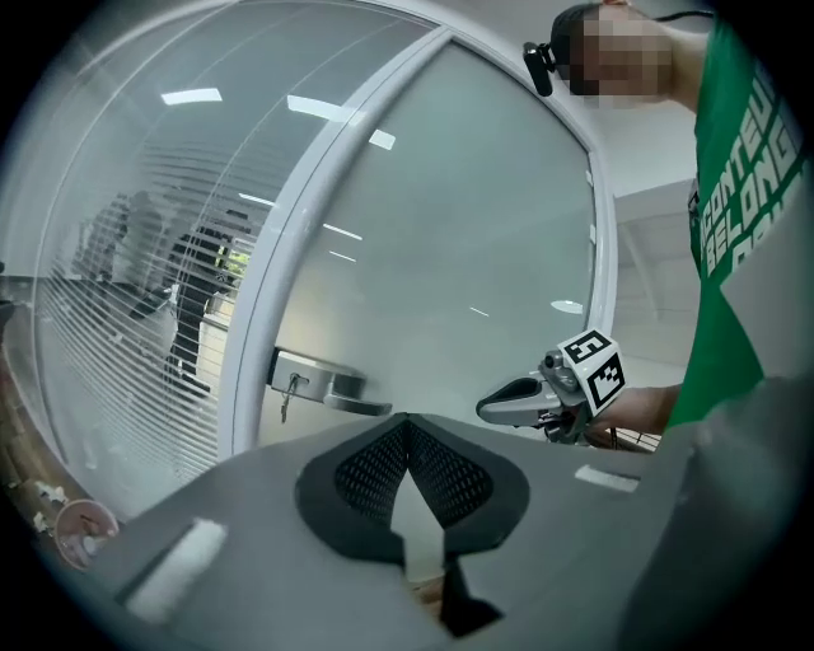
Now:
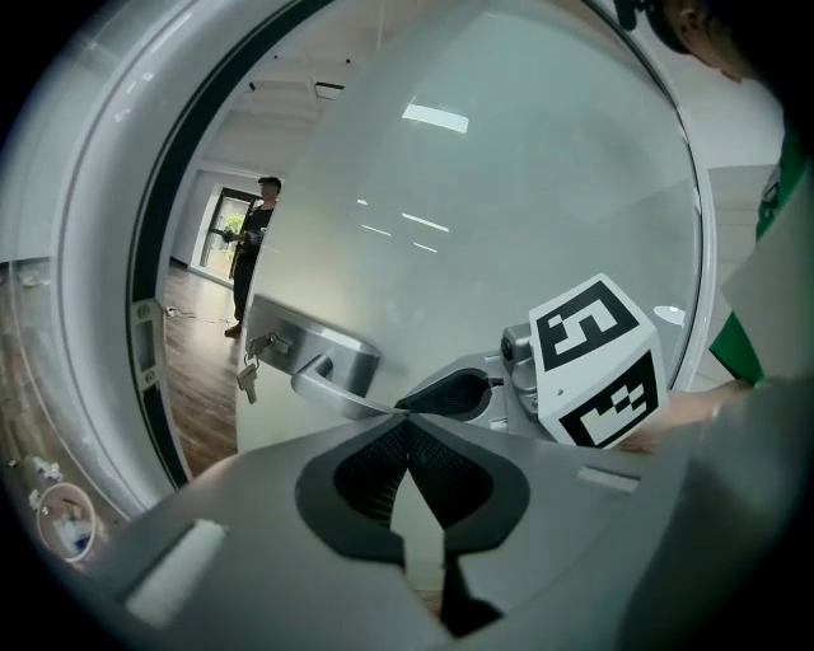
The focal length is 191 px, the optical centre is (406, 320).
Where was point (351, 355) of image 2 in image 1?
[336, 376]
